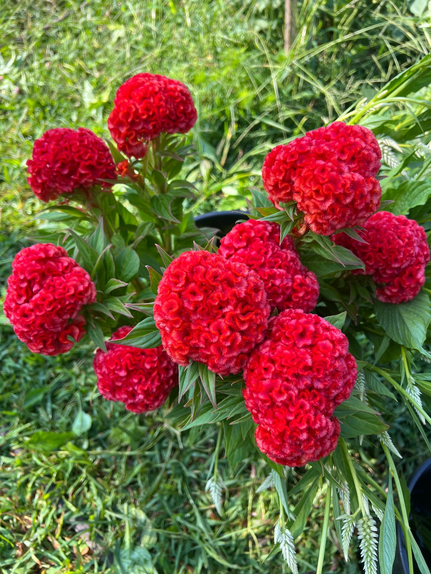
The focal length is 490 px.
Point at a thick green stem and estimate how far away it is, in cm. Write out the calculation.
Location: (353, 476)
Opposite edges: (342, 438), (365, 515)
Apparent size = √((365 − 342)² + (515 − 438)²) = 80 px
Physical size ≈ 6.3 cm
Depth = focal length × physical size / apparent size = 490 × 6.3 / 80 = 38.6 cm
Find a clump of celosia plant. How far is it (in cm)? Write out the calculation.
Location: (298, 387)
Opposite edges: (289, 465), (307, 314)
Apparent size = √((307 − 289)² + (465 − 314)²) = 152 px
Physical size ≈ 9.7 cm
Depth = focal length × physical size / apparent size = 490 × 9.7 / 152 = 31.3 cm
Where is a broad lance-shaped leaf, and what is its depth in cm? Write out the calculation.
Location: (142, 335)
Opposite edges: (109, 342), (159, 331)
Apparent size = √((159 − 109)² + (342 − 331)²) = 51 px
Physical size ≈ 3.8 cm
Depth = focal length × physical size / apparent size = 490 × 3.8 / 51 = 36.5 cm
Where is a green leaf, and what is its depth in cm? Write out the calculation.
Location: (303, 510)
Opposite edges: (293, 539), (315, 480)
Apparent size = √((315 − 293)² + (539 − 480)²) = 63 px
Physical size ≈ 5.3 cm
Depth = focal length × physical size / apparent size = 490 × 5.3 / 63 = 41.2 cm
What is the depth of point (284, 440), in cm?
30.0
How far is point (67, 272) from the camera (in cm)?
38.5
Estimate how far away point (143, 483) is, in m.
0.58
